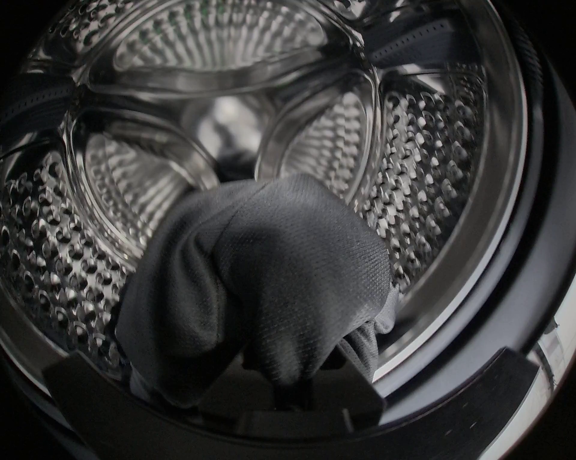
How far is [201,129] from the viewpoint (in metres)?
0.14

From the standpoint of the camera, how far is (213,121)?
5.37 inches

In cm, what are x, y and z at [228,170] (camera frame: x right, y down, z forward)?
(-6.7, -6.8, 16.5)

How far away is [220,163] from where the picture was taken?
159 mm

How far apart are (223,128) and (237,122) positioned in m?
0.02

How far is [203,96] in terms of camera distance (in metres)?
0.12

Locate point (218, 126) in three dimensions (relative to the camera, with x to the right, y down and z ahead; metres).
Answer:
(-0.074, -0.111, 0.140)

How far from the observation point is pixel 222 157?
157 millimetres

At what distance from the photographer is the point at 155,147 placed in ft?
0.44

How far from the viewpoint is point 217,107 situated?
13.0 cm

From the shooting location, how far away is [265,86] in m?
0.12

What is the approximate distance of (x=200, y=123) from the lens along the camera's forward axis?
0.13 metres

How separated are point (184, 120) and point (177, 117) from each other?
0.034 feet

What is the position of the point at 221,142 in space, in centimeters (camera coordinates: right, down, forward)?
(-7.2, -9.6, 14.9)
